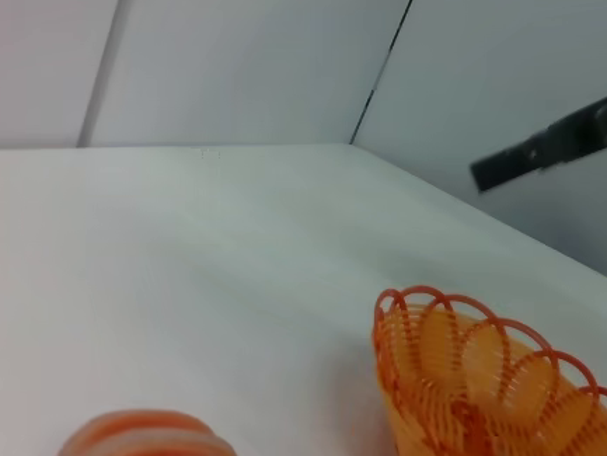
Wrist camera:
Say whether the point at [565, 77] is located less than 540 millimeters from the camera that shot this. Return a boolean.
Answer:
false
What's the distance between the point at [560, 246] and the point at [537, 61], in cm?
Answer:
approx. 18.5 centimeters
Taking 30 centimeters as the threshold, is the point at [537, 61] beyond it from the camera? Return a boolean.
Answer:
true
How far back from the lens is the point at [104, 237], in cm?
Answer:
approx. 47.3 centimeters
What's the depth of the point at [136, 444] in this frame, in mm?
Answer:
approx. 260 millimeters
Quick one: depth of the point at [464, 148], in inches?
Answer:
approx. 34.6 inches
